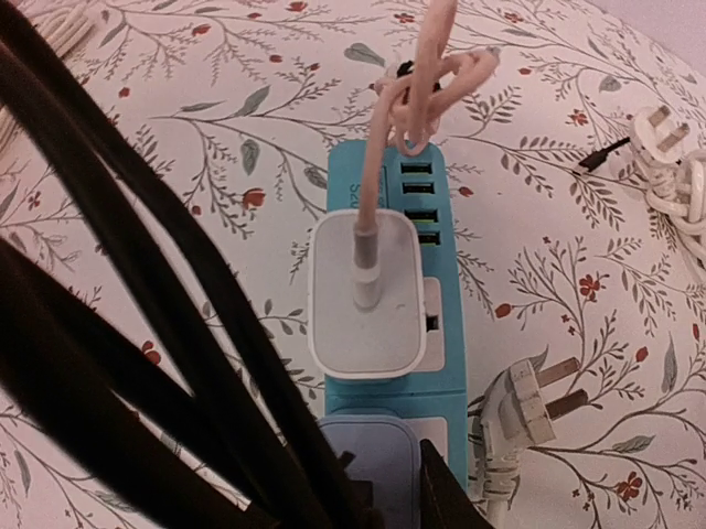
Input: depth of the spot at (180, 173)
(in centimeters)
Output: 18.5 cm
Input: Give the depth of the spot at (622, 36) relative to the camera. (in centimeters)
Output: 23.7 cm
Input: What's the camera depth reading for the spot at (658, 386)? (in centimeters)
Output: 14.4 cm
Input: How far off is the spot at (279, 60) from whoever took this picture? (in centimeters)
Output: 21.4 cm
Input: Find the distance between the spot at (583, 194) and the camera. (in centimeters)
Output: 18.0 cm
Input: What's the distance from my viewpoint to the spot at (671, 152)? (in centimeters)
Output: 14.6 cm
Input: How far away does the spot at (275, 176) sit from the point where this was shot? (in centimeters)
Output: 18.3 cm
